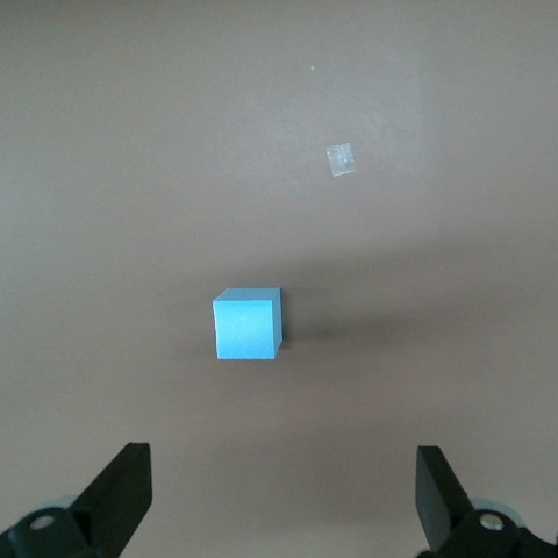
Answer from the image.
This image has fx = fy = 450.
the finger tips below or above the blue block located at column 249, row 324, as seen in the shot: below
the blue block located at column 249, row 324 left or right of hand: left
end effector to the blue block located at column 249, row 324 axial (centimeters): 28.5
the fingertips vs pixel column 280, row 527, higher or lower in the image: higher
